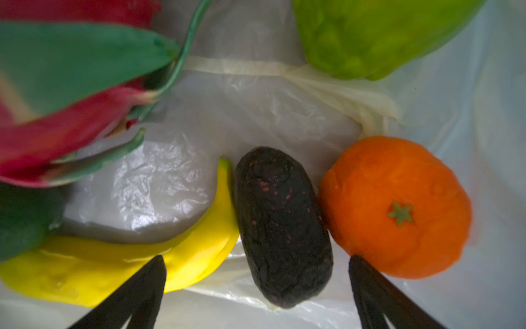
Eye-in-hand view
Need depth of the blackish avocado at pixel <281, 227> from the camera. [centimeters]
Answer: The camera is 9.4 centimeters from the blackish avocado at pixel <281, 227>.
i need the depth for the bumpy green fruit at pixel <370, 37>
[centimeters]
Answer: The bumpy green fruit at pixel <370, 37> sits about 7.1 centimeters away.
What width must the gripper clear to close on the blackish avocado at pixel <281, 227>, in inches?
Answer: It measures about 1.8 inches.
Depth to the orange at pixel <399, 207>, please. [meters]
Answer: 0.087 meters.
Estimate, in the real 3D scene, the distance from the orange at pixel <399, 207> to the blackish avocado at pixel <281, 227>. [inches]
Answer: Around 2.2 inches, point to point.
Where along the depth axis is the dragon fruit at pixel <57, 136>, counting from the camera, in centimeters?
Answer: About 6.4 centimeters.
